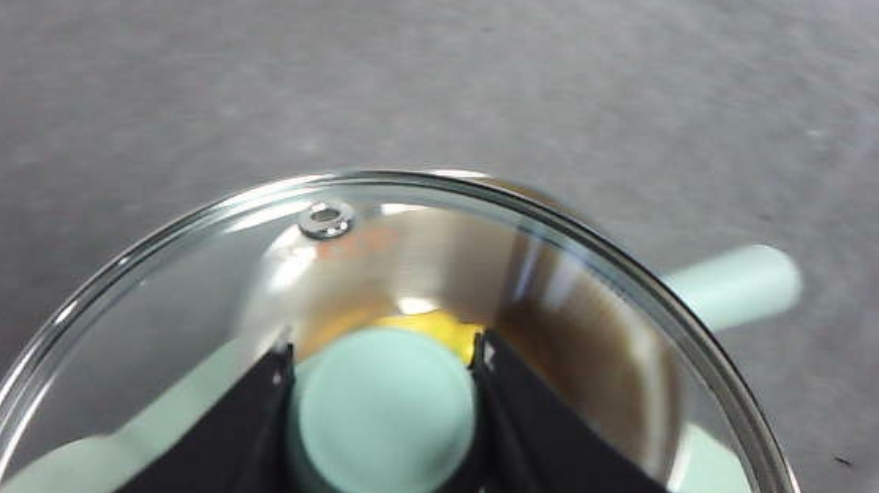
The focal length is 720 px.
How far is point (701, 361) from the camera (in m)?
0.15
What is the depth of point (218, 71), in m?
0.51
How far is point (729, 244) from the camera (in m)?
0.47
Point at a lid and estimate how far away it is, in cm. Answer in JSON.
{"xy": [312, 261], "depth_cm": 16.6}
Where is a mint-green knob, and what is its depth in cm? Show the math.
Position in the image: (381, 408)
Edges: (288, 445), (474, 435)
Size in the image = sqrt((474 - 288)^2 + (445 - 435)^2) = 186 px
Physical size: about 2.6 cm
Distance = focal length * physical size / size in the image = 720 * 2.6 / 186 = 10.1 cm
